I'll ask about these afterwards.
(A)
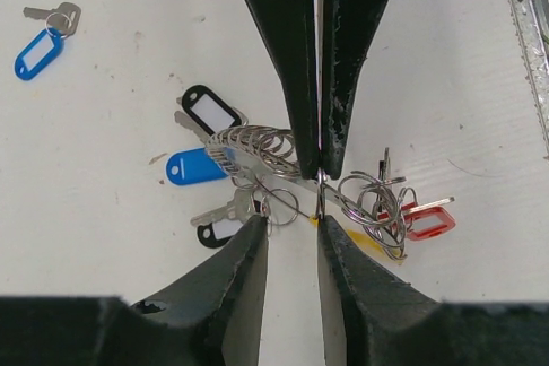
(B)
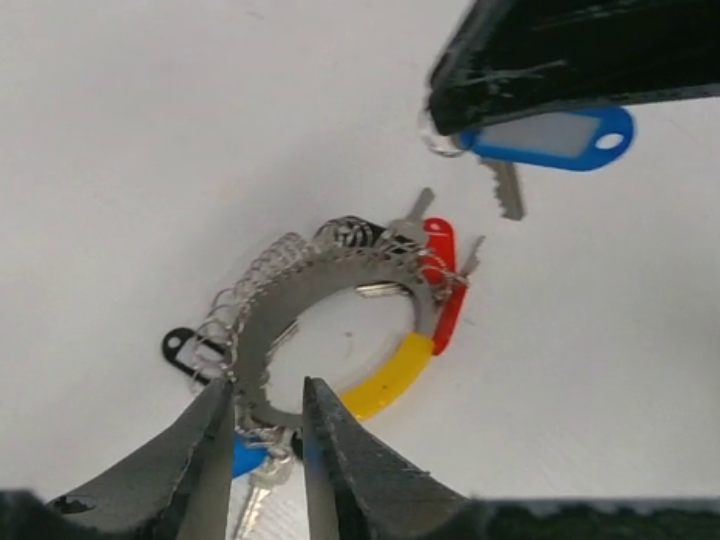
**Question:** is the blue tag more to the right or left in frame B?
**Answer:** Right.

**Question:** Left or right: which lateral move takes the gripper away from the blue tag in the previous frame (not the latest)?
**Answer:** Right.

